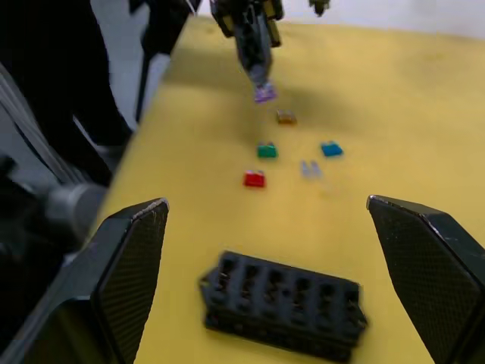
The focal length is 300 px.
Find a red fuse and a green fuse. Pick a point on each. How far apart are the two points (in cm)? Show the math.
Red fuse: at (253, 178), depth: about 25.0 cm
Green fuse: at (267, 151), depth: about 26.8 cm
Offset across the image: about 2.8 cm
Depth offset = 26.8 - 25.0 = 1.8 cm
Distance = sqrt(offset across the image^2 + depth offset^2) = sqrt(2.8^2 + 1.8^2) = 3.3 cm
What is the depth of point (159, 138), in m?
0.277
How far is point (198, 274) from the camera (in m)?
0.203
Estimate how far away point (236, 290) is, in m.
0.174
